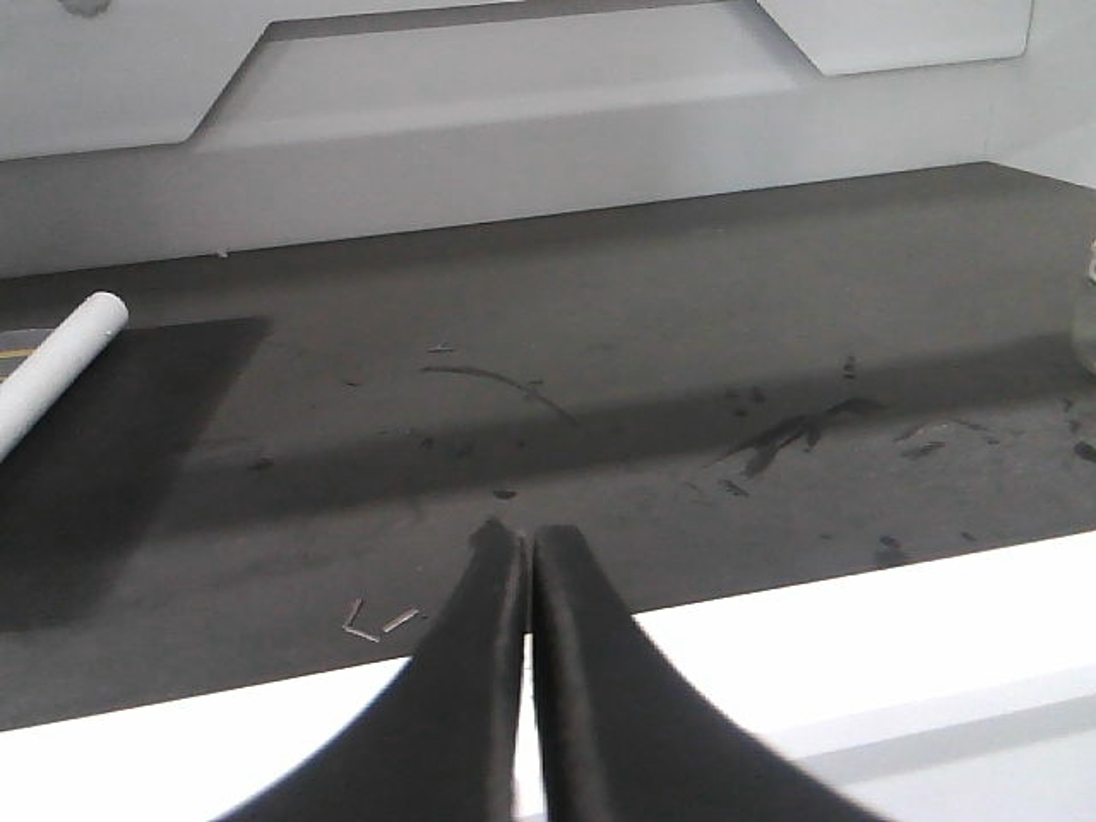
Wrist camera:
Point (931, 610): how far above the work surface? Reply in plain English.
It's 16 millimetres up.
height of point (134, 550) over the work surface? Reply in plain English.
It's 0 millimetres up.
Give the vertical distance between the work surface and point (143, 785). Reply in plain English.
It's 16 millimetres up.
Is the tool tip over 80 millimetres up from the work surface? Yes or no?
yes
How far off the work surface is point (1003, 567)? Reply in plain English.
It's 17 millimetres up.
